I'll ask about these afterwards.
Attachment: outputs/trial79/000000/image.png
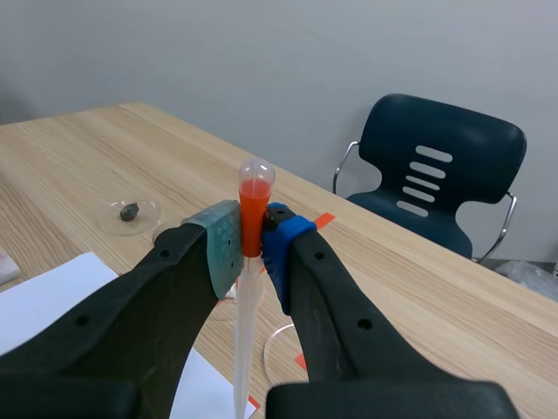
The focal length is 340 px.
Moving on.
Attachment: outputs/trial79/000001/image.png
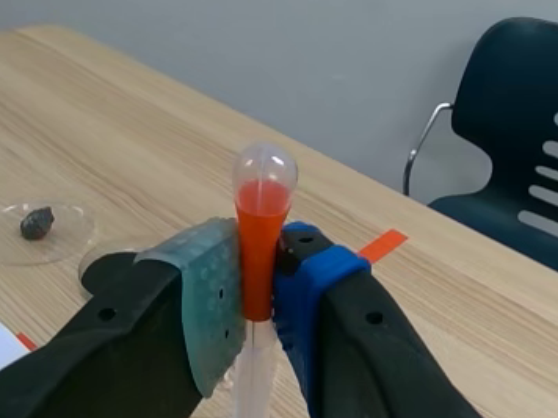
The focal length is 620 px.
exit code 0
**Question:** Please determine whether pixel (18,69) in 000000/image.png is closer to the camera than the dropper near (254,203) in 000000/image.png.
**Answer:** No

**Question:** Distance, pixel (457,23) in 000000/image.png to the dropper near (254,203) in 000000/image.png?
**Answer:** 1.132m

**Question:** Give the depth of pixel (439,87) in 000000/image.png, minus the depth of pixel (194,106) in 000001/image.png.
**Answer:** 0.326m

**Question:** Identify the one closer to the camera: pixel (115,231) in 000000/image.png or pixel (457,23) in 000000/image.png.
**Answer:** Pixel (115,231) in 000000/image.png

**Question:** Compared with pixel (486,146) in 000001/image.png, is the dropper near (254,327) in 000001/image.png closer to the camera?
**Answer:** Yes

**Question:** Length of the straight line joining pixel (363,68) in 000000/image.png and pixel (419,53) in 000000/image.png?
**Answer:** 0.173m

